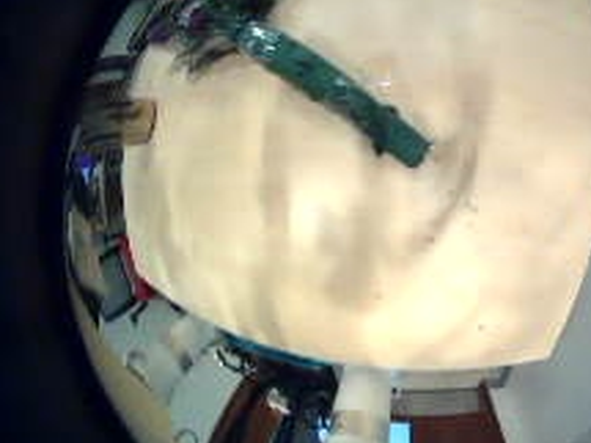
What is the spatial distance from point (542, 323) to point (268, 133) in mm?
495

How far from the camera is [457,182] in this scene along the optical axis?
6.74 inches

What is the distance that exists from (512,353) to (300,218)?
1.301ft

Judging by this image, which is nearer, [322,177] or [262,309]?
[322,177]

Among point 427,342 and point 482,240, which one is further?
point 427,342

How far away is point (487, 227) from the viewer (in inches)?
6.31

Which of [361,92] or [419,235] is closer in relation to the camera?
[361,92]

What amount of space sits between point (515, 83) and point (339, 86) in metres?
0.199

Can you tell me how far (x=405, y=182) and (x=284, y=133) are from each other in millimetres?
165

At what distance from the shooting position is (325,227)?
26.9cm

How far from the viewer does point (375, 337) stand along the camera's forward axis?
27.8 centimetres

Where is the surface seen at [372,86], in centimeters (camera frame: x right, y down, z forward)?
(6.7, -15.3, 20.3)

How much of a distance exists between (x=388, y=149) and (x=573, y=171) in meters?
0.241

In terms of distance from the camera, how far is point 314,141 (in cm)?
25.2

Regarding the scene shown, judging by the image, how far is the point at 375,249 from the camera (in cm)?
24.1

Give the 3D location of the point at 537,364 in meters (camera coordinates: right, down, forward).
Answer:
(1.077, 0.857, 0.420)

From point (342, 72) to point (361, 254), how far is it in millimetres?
205

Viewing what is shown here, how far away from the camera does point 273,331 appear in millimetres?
380

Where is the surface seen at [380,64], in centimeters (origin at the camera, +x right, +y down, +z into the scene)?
(7.1, -17.9, 19.2)

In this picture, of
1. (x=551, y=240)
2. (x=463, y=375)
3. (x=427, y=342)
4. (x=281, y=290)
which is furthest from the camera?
(x=463, y=375)

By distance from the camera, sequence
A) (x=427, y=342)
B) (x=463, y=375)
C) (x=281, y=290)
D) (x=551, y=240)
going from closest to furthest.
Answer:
(x=551, y=240), (x=427, y=342), (x=281, y=290), (x=463, y=375)

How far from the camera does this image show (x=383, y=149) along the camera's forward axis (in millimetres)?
191

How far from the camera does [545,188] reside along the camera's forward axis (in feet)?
0.354
